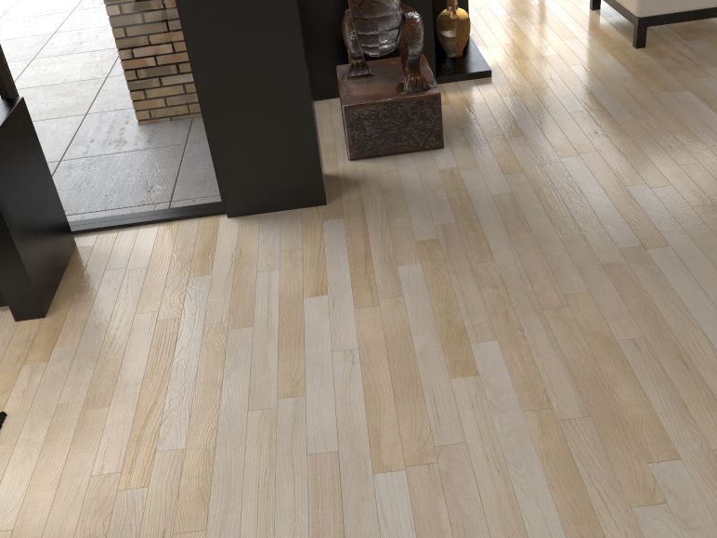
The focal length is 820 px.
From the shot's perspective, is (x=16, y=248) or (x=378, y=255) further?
(x=378, y=255)

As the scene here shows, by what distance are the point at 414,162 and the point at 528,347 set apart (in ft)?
5.48

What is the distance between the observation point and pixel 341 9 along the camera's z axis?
497 cm

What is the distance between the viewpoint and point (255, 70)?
365cm

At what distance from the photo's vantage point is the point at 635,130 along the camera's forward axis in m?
4.34

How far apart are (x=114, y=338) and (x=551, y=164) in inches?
88.7

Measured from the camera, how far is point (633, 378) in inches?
106

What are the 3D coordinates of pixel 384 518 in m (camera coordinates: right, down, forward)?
(0.08, 0.72, 2.31)

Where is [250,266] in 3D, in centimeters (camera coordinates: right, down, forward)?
(-48, -1, 360)

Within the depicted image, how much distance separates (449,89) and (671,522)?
11.4 feet

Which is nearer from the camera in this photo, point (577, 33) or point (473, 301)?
point (473, 301)

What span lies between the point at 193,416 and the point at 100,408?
362mm

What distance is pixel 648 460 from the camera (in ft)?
7.85

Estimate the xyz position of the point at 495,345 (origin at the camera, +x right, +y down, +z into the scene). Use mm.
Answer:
(492, 274, 2936)

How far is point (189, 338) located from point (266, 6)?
4.71ft

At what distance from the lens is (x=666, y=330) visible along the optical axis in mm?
2902

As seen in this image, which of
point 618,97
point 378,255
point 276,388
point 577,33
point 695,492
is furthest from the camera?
point 577,33

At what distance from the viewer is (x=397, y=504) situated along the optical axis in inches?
92.6

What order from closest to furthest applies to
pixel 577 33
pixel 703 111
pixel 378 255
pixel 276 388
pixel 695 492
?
1. pixel 695 492
2. pixel 276 388
3. pixel 378 255
4. pixel 703 111
5. pixel 577 33

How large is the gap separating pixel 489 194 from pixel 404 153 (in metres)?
0.68

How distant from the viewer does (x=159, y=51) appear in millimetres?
3686

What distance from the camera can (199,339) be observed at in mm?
3172

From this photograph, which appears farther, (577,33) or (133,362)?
(577,33)
